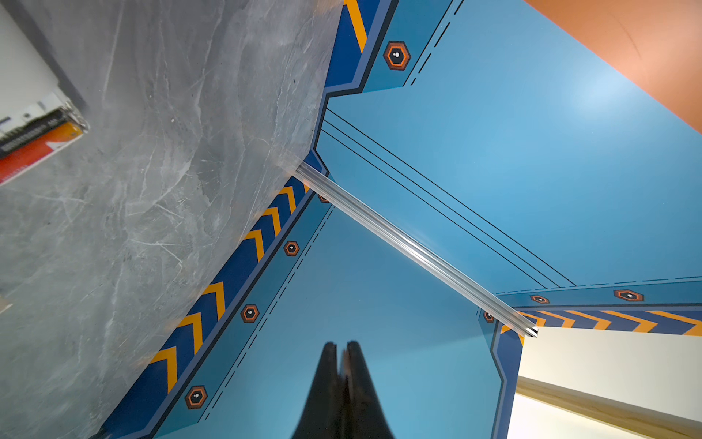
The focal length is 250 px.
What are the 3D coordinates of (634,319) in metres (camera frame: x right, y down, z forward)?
(0.702, 0.233, 0.589)

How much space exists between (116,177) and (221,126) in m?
0.11

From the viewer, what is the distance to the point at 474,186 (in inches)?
20.91

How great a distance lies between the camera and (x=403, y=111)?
482mm

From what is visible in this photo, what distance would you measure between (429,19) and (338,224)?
0.56m

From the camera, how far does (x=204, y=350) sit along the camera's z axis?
0.61 m

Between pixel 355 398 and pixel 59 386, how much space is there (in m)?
0.40

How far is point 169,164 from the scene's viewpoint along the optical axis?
0.759 ft

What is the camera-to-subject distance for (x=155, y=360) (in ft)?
1.89

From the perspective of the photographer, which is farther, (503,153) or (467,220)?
(467,220)

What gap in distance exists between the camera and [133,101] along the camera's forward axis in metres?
0.17

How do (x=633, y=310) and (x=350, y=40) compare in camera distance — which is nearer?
(x=350, y=40)

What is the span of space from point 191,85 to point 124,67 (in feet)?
0.18

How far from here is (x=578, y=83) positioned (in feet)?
1.05

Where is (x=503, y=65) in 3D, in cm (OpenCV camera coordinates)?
(22.7, -19.7, 34.5)

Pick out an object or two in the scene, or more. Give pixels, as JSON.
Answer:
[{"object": "remote", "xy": [22, 76]}, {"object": "orange-red battery", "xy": [34, 152]}]

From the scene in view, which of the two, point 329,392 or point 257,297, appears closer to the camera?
point 329,392

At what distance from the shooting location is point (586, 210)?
44.4 centimetres
